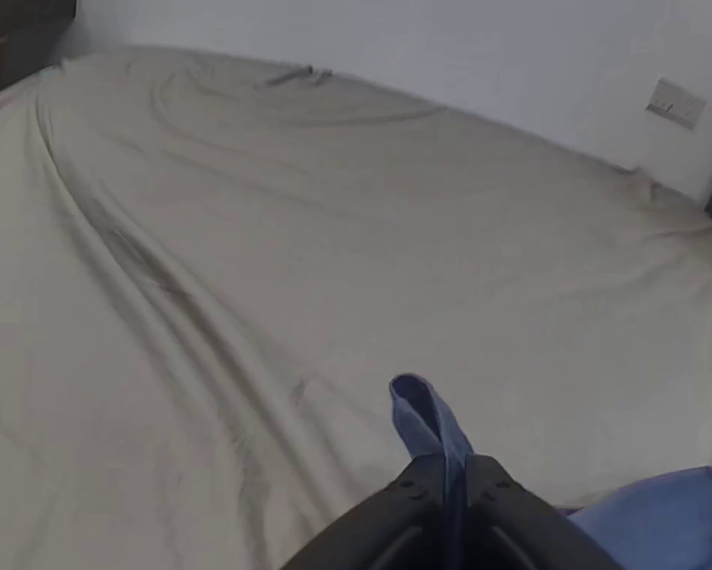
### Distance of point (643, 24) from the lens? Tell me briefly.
Roughly 82.7 centimetres.

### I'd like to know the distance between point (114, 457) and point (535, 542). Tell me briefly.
They're about 30.1 centimetres apart.

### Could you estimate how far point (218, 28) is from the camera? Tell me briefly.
I'd estimate 113.1 centimetres.

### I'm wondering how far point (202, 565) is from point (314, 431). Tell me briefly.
I get 13.0 centimetres.

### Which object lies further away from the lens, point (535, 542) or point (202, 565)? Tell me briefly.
Point (202, 565) is farther.

